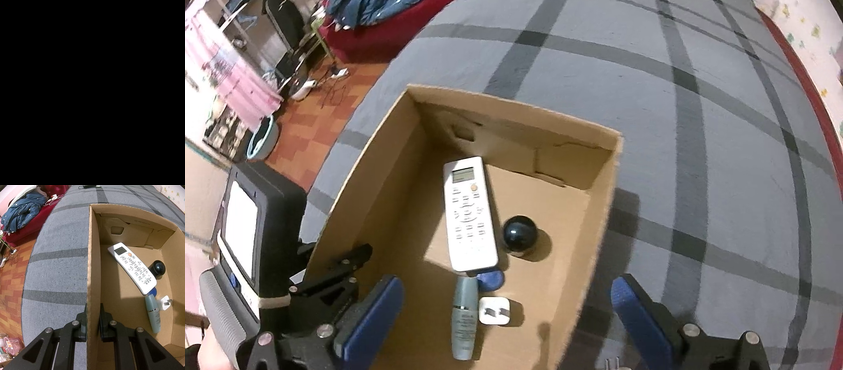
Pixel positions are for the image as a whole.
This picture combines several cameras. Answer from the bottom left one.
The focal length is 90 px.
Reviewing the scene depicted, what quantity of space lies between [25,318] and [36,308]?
5.7 centimetres

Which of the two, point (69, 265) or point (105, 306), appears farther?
point (69, 265)

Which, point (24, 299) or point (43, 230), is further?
point (43, 230)

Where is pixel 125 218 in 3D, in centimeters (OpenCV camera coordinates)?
(6.6, -12.1, 13.9)

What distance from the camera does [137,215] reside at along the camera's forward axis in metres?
0.13

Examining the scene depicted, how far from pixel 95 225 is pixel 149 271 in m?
0.14

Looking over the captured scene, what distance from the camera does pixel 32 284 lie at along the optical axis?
0.20 meters

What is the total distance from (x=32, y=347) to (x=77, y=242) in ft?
0.80

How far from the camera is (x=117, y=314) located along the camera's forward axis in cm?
15.8

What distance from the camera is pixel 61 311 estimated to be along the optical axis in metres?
0.17

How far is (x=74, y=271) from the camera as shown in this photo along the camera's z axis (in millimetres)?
199

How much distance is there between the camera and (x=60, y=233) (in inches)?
9.95

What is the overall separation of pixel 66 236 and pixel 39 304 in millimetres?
209

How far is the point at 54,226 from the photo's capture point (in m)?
0.27

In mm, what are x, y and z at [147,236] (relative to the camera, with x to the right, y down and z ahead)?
(138, -108, 171)

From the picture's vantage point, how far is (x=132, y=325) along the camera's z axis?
0.483 feet

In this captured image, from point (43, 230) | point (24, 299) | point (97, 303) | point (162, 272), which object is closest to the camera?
point (97, 303)

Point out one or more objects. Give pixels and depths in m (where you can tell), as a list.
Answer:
- small blue lid (153,291): 0.156 m
- grey-green bottle (153,311): 0.132 m
- blue jacket (22,218)
- open cardboard box (93,256): 0.086 m
- black round-topped jar (158,269): 0.151 m
- white remote (133,267): 0.170 m
